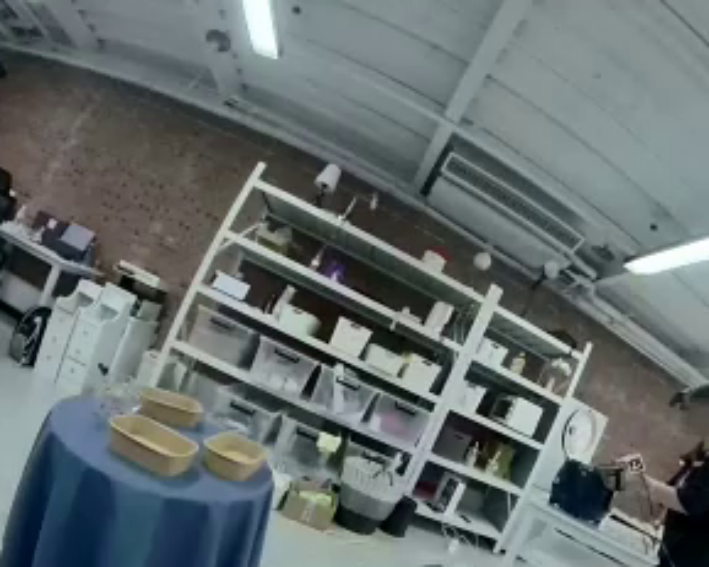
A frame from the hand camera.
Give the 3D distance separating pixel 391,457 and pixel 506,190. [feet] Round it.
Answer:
7
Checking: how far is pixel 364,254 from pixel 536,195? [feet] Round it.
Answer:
5
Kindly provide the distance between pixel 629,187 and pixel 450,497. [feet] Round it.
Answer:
9
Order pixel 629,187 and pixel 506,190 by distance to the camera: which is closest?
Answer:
pixel 629,187
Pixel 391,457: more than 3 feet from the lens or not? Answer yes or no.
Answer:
Yes.
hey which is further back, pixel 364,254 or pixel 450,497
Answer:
pixel 364,254
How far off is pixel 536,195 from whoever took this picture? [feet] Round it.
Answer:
9
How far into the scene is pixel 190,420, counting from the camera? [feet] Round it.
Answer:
3
